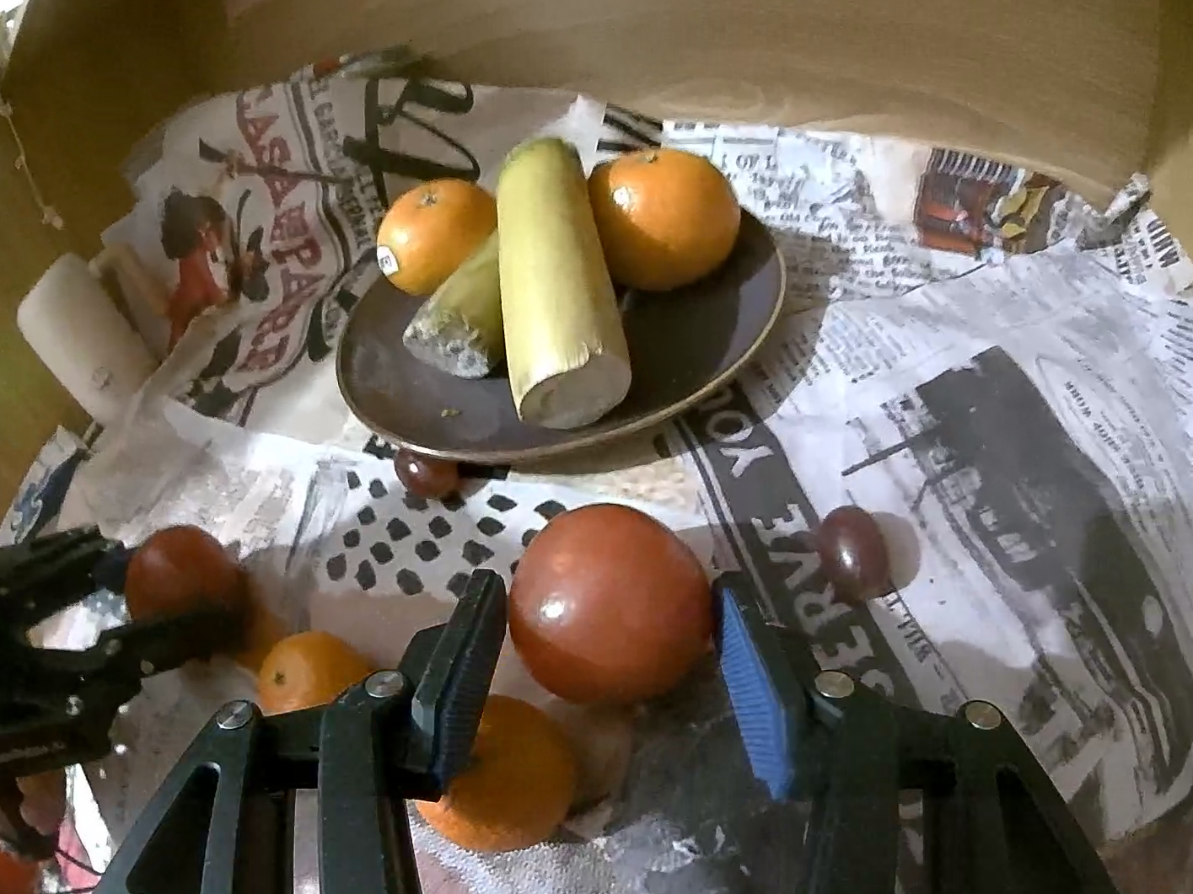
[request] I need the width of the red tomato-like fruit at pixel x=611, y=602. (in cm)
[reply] Looks like 4.4 cm.
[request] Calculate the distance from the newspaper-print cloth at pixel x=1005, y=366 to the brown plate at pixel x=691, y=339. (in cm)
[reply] 13.0 cm
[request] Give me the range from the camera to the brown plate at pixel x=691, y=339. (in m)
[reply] Around 0.186 m.
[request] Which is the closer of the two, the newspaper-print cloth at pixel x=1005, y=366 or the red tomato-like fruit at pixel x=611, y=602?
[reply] I'd say the red tomato-like fruit.
